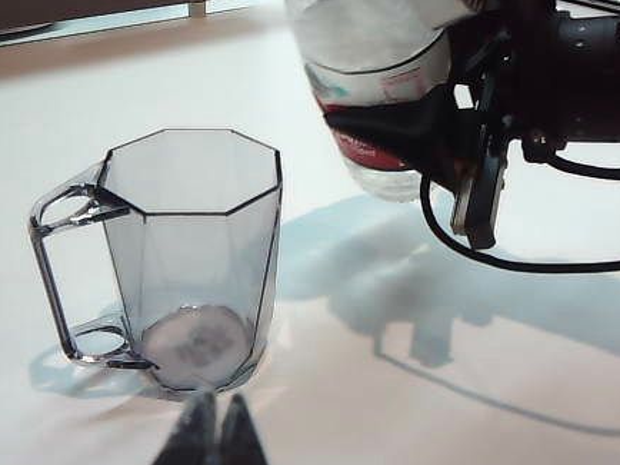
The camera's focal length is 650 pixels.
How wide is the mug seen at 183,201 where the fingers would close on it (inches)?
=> I'd estimate 3.9 in.
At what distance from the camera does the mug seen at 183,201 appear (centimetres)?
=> About 31.9 cm.
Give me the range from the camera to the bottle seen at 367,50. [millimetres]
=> The camera is 295 mm from the bottle seen at 367,50.
